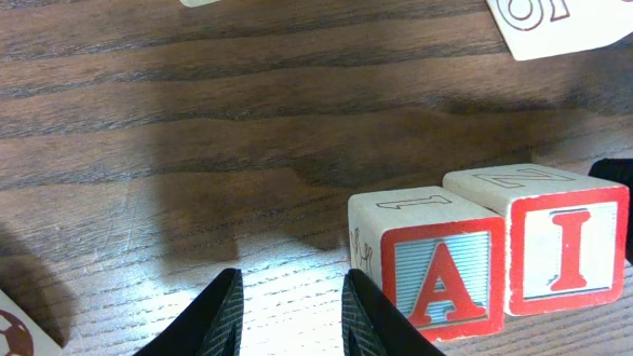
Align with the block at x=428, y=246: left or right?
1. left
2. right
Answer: 2
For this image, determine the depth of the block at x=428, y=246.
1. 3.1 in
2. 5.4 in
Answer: 1
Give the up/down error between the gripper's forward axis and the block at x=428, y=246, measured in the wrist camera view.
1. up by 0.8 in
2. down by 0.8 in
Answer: 1
